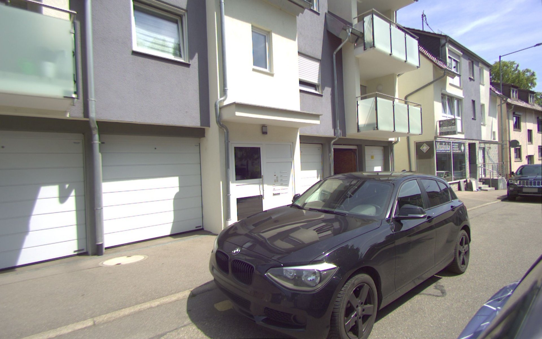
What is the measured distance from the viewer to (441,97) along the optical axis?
15095 mm

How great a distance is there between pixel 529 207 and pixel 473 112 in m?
9.88

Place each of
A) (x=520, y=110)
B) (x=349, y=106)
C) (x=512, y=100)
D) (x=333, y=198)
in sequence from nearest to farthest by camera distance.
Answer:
(x=333, y=198)
(x=349, y=106)
(x=512, y=100)
(x=520, y=110)

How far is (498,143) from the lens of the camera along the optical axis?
2169 cm

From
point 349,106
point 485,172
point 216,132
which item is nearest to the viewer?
point 216,132

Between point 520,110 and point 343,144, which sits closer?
point 343,144

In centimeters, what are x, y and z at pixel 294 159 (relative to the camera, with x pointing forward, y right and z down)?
(815, 78, -20)

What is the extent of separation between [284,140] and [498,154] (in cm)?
2189

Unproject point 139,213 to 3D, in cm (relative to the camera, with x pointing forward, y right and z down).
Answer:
(612, -279, 100)

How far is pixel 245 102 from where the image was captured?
695 cm

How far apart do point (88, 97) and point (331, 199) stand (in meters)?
4.55

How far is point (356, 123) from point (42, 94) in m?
9.09

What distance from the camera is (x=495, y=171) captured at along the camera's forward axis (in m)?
20.9

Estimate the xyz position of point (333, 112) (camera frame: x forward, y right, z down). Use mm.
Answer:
(10059, 2369, -1870)

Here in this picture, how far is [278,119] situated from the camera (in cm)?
682

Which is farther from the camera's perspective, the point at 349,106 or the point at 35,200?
the point at 349,106

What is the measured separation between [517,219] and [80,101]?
11.4 metres

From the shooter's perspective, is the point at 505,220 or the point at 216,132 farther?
the point at 505,220

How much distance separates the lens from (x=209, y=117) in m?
6.72

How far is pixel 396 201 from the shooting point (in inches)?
185

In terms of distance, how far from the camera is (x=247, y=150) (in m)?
9.77

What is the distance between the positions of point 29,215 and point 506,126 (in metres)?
31.6

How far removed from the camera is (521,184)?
13037 mm
